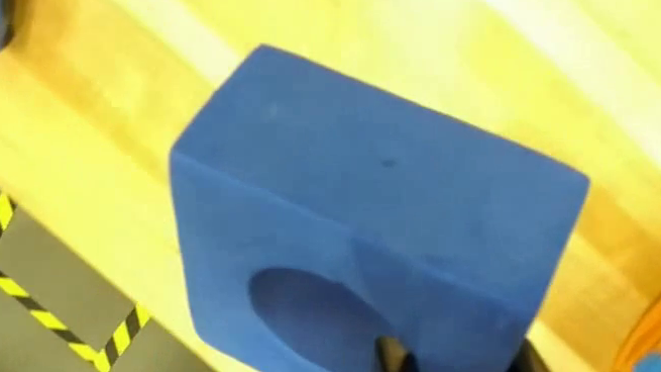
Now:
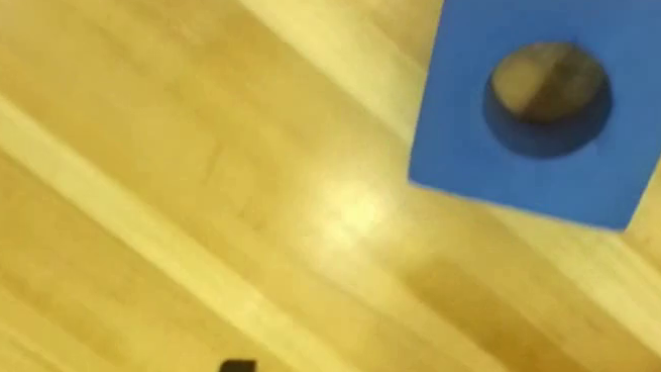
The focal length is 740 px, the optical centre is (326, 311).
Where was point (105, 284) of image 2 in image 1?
hidden
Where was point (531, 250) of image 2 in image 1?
[595, 110]
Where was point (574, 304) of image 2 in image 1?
[630, 160]
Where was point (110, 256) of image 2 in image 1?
hidden
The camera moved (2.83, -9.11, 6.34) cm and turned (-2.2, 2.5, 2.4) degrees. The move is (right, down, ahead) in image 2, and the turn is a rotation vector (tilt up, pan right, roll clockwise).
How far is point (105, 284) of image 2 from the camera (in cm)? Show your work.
In image 1: hidden, so can't triangulate
Estimated depth ≈ 36.8 cm
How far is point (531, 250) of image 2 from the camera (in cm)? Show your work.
In image 1: (595, 110)
Lens distortion: small
Without the rotation = (595, 110) rotated by (2.2, -2.5, -2.4) degrees = (553, 72)
Disparity in y = 72 - 250 = -178 px
Pixels from centre = 72 - 311 = -239 px
Depth = (focal length * move down - pixels from centre * move ahead) / disparity = (740 * (-9.11) - (-239) * 6.34) / (-178) = (-6741.4 - (-1515.26)) / (-178) = -5226.14 / (-178) = 29.4 cm
